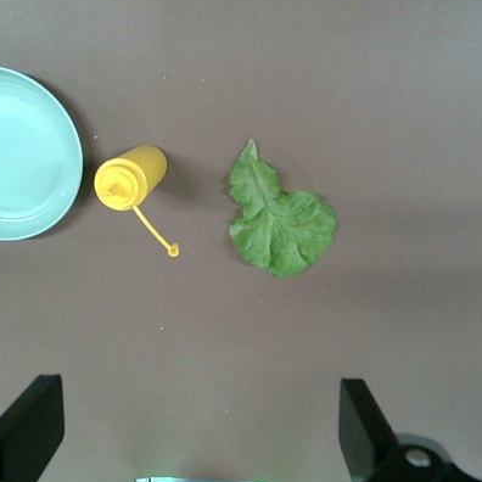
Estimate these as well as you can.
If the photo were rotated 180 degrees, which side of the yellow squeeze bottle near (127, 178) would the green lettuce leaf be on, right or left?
left
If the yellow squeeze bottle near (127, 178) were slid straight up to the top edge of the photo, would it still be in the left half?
yes
